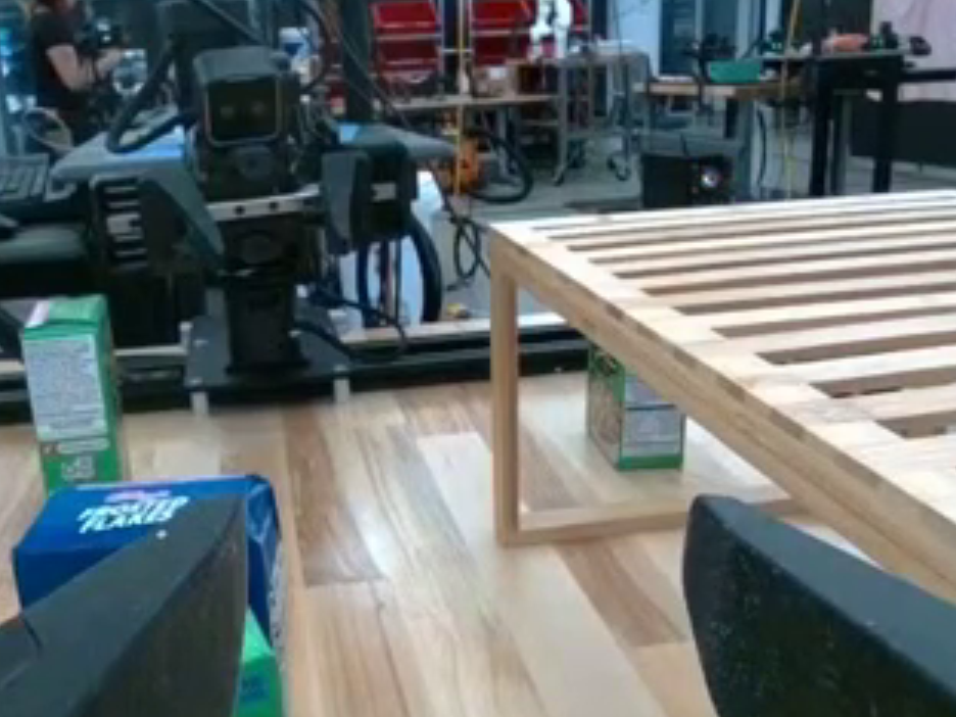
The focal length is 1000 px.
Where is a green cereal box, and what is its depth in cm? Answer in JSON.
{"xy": [65, 338], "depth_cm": 54.2}
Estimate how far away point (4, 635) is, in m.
0.07
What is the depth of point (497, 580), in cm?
49.4
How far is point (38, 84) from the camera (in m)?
4.24
